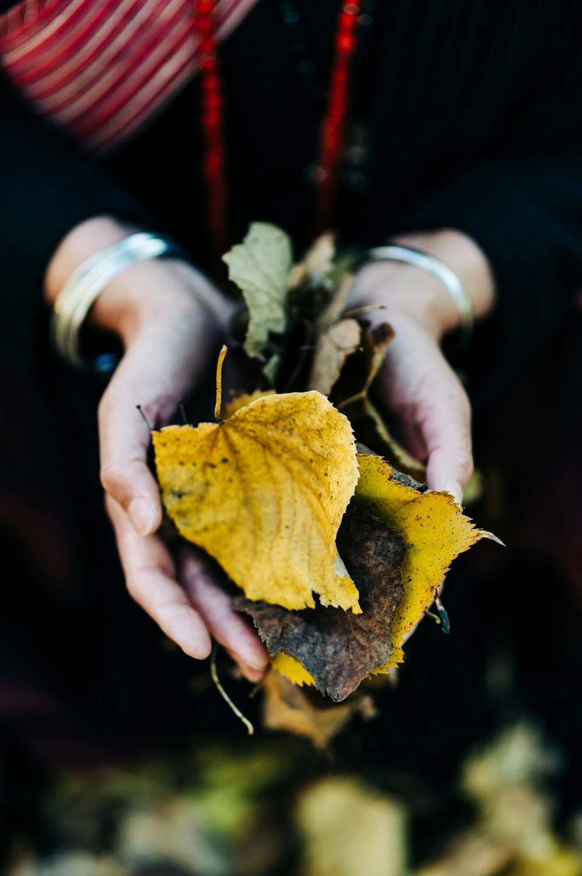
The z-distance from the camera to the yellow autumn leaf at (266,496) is 0.29 m.
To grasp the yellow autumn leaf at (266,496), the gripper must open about 0.08 m.
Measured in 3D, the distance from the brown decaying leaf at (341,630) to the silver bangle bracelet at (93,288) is 0.18 m.
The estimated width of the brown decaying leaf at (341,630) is 0.05 m.
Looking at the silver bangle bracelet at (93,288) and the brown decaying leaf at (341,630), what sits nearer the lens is the brown decaying leaf.
